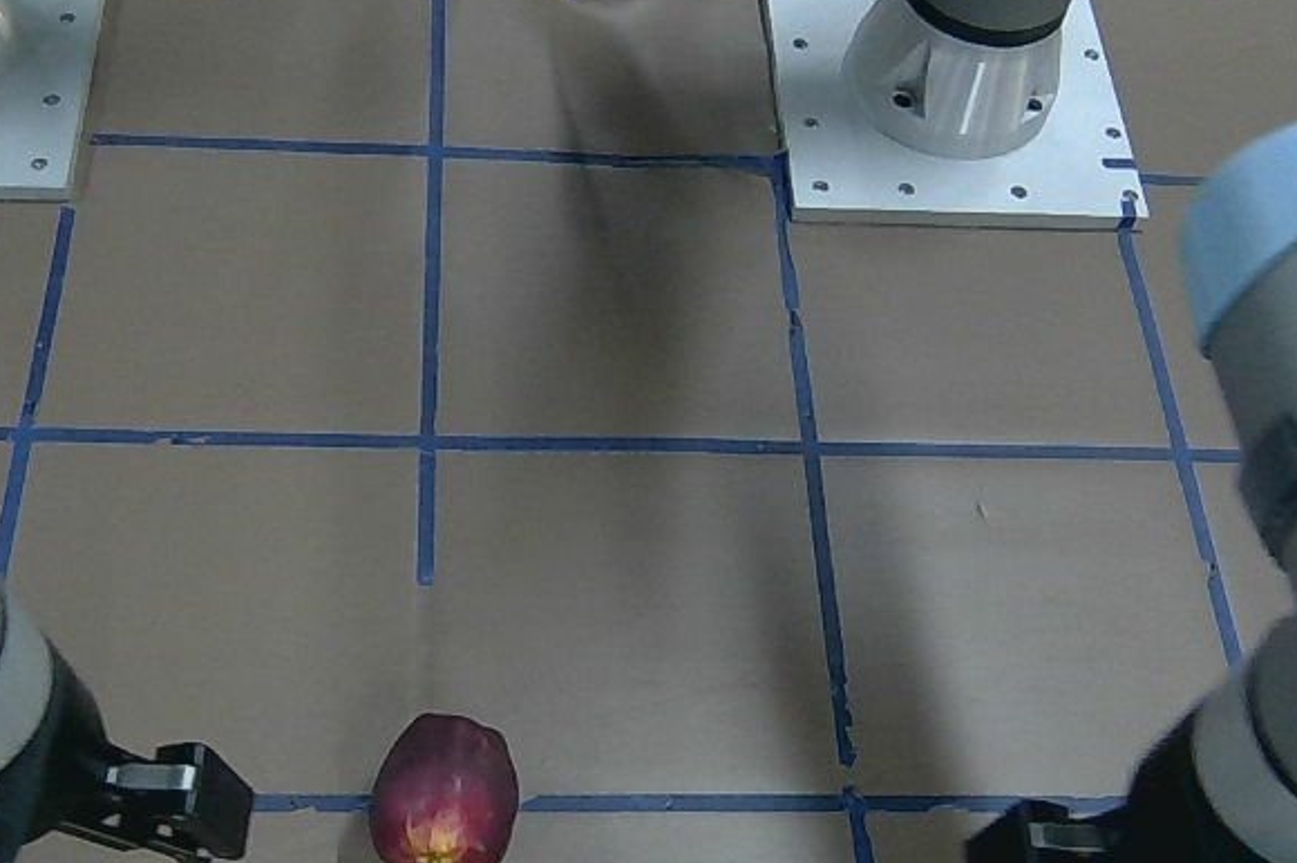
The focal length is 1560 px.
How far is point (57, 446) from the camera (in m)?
0.954
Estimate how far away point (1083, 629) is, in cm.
92.8
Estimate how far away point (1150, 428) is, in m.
0.994
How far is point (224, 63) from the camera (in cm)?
112.6
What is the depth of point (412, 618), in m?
0.905
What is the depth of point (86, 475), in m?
0.946
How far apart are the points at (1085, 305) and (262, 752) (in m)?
0.619
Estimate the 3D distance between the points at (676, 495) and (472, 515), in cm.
12.5
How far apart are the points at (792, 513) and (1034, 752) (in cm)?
20.1
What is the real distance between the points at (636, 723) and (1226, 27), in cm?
75.8
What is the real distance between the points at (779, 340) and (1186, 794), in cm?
57.8
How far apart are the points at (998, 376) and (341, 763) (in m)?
0.499
